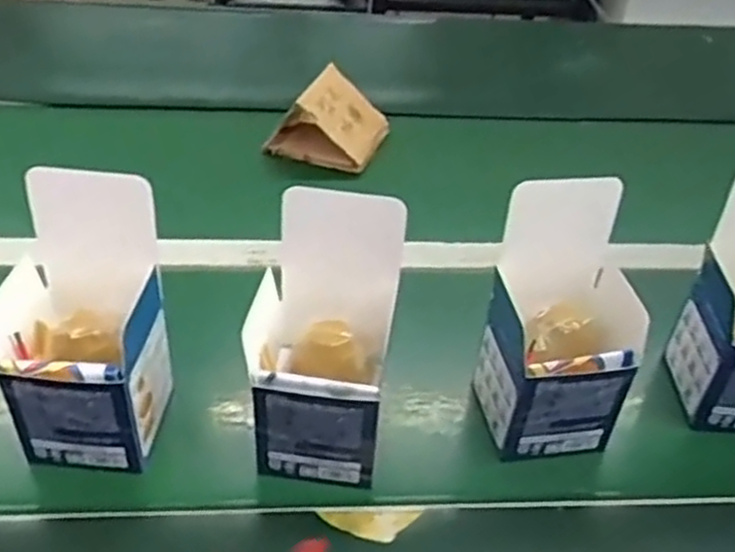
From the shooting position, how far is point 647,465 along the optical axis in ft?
1.907

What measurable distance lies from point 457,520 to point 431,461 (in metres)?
0.089

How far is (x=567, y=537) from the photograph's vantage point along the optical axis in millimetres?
513

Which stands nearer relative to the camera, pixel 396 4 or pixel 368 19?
pixel 368 19

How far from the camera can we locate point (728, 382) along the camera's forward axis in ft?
1.799

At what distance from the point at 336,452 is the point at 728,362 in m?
0.277

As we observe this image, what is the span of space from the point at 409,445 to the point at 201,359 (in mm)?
207

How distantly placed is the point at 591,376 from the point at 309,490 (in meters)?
0.207

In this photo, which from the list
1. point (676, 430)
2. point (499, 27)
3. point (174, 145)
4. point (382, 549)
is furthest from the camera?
point (499, 27)

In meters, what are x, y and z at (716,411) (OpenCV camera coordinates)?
(0.260, 0.101, 0.570)

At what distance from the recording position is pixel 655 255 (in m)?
0.712

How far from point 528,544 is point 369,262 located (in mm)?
215

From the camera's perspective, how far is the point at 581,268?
566mm

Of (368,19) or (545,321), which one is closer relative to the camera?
(545,321)

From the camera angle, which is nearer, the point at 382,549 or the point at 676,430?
the point at 382,549

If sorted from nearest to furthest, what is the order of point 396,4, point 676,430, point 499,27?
1. point 676,430
2. point 499,27
3. point 396,4

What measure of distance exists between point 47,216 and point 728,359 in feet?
1.538

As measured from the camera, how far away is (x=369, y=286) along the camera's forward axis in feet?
1.619

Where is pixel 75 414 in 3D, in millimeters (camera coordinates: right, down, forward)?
(-187, 89, 491)

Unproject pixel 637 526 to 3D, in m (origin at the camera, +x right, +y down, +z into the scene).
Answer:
(0.182, 0.169, 0.516)

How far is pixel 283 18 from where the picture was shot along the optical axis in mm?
1476

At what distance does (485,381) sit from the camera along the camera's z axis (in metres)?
0.568

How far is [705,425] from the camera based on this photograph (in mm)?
581
